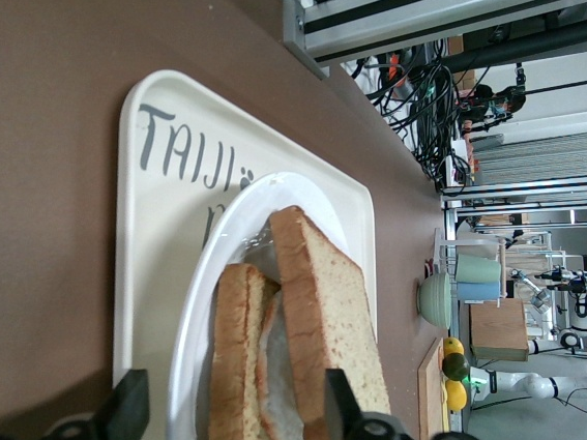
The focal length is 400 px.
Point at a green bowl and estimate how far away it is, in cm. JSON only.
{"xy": [435, 304], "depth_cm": 82.6}
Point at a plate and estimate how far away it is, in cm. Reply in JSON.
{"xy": [279, 191], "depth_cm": 22.8}
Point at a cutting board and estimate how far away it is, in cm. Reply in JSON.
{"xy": [433, 404], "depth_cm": 89.9}
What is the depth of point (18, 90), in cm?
13.5
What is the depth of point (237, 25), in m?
0.265
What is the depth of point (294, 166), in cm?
32.0
